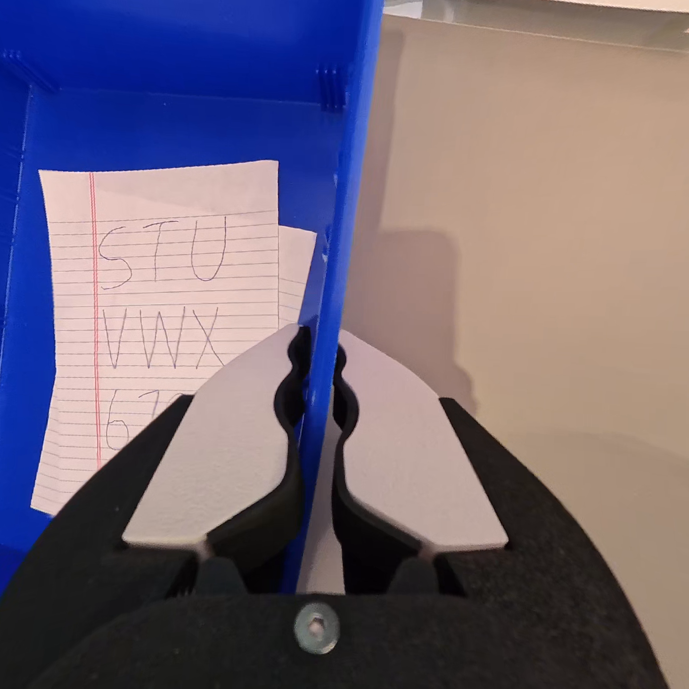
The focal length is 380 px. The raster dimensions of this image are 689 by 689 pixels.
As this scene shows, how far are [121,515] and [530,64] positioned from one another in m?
0.232

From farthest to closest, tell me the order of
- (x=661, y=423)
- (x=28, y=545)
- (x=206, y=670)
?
(x=28, y=545), (x=661, y=423), (x=206, y=670)

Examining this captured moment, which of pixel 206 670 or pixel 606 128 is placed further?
pixel 606 128

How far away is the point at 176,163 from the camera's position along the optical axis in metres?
0.195

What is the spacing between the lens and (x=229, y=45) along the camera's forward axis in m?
0.164

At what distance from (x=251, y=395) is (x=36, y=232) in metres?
0.197

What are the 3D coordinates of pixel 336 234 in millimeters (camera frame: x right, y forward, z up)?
(-3, 104, 29)

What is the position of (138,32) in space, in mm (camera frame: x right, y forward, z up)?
(-88, 163, 132)

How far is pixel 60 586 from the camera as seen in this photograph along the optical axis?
0.167 ft

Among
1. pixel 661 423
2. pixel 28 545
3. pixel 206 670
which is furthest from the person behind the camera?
pixel 28 545

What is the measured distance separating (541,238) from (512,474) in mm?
140

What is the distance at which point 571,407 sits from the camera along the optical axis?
178 mm

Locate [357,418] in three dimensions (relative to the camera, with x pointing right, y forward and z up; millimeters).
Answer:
(3, 88, -18)

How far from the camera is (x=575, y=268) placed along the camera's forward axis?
0.180m

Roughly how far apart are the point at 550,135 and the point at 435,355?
111mm

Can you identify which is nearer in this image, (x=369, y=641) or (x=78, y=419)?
(x=369, y=641)

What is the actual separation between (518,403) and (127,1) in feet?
0.761

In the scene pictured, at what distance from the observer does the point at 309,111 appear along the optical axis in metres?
0.190

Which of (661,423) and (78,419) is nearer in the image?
(661,423)

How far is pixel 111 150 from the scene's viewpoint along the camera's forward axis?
0.199m

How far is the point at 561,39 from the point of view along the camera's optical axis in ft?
0.603

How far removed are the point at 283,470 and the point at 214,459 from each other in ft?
0.047

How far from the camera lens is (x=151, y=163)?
197mm
